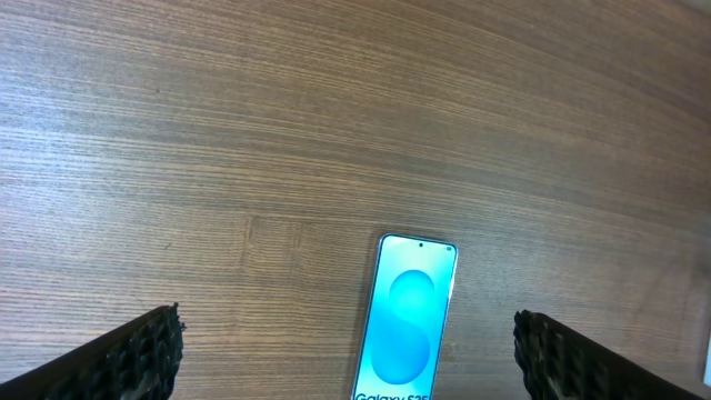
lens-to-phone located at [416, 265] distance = 11.6 inches
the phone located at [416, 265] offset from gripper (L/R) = 1.9 inches to the right
